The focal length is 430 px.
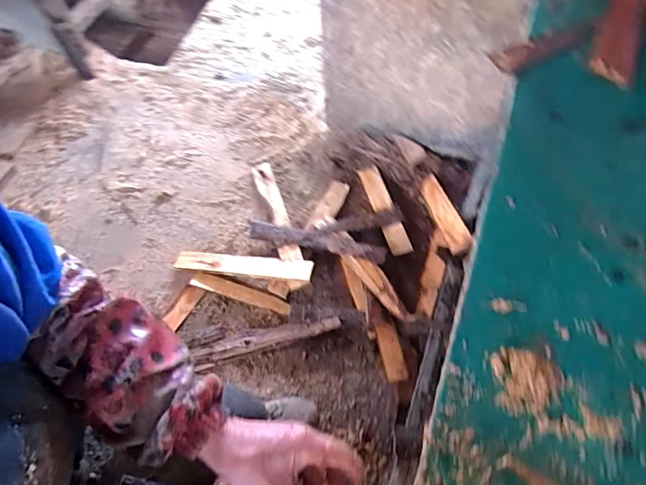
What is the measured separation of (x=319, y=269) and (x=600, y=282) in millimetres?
1032

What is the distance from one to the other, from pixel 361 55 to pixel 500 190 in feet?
3.177

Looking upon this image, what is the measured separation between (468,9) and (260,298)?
107.6 cm

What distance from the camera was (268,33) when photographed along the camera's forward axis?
2.207m

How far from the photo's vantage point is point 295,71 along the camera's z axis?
6.758 feet

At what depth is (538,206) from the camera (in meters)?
0.594

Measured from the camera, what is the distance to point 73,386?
37.4 centimetres

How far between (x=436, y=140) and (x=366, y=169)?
0.935 feet

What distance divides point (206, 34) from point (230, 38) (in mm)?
126

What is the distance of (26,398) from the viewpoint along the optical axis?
31.7 cm

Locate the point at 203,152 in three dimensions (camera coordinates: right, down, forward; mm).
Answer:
(-523, -393, 1884)

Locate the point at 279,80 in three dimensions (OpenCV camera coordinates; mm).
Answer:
(-208, -768, 2044)

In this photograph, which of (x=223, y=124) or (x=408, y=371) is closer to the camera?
(x=408, y=371)

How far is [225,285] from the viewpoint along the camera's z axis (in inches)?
60.16

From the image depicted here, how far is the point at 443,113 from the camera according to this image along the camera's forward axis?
1511mm

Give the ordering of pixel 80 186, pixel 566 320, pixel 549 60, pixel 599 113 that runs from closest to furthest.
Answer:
pixel 566 320
pixel 599 113
pixel 549 60
pixel 80 186

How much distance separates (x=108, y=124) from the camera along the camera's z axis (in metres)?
1.978

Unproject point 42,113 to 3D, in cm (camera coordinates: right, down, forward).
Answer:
(-128.4, -58.9, 197.6)

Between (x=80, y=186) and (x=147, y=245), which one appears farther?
(x=80, y=186)

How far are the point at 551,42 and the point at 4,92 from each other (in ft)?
7.666

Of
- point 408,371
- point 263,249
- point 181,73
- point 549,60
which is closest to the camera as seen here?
point 549,60

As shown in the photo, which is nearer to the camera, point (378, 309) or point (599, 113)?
point (599, 113)

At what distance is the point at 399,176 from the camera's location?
5.578ft
